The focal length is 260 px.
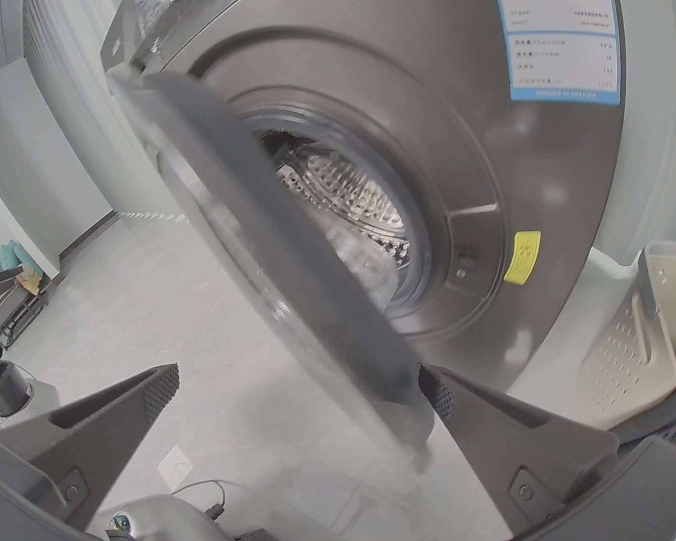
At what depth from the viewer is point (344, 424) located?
22.33 inches

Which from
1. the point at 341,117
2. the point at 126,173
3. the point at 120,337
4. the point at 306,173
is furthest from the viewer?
the point at 126,173

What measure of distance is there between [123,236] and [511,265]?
9.432 feet

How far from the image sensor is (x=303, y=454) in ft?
1.75

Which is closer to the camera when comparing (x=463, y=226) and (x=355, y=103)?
(x=355, y=103)

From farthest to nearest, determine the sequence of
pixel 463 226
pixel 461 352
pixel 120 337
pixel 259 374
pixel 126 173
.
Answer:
pixel 126 173, pixel 120 337, pixel 259 374, pixel 461 352, pixel 463 226

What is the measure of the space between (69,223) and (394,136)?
4075mm

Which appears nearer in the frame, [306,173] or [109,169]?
[306,173]

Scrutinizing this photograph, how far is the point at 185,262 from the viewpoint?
4.187 ft

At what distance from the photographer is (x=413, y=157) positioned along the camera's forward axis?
178 mm

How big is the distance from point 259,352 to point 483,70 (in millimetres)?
818

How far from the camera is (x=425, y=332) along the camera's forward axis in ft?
1.10

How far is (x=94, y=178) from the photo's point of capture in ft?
7.63

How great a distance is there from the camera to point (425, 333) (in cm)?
33.6

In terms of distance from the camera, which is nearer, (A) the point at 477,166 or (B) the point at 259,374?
(A) the point at 477,166

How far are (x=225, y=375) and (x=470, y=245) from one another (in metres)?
0.77

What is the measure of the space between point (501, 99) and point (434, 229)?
0.12 meters

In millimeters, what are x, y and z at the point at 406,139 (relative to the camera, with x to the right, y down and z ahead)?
(52, -91, 169)

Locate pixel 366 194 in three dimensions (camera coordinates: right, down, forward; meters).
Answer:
(0.067, -0.171, 0.569)

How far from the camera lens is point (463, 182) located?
0.17m

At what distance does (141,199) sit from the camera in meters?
1.91

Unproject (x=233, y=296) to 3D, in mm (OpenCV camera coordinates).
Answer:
(-415, 111, 979)

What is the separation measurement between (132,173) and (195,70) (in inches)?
88.38
